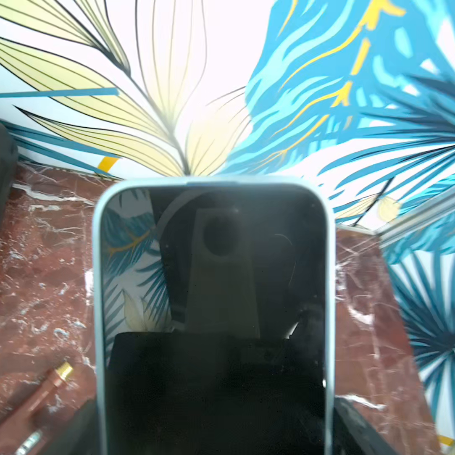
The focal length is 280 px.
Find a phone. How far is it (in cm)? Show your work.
Position in the image: (165, 223)
Edge pixels: (95, 339), (334, 339)
Apparent size = 334 - 95 = 239 px
Actual size: about 7.8 cm
Depth = focal length * actual size / apparent size = 280 * 7.8 / 239 = 9.1 cm
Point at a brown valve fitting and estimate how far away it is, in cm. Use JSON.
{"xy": [17, 435], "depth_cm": 27.9}
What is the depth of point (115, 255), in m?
0.09
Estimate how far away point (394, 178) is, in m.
0.56
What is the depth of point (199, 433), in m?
0.10
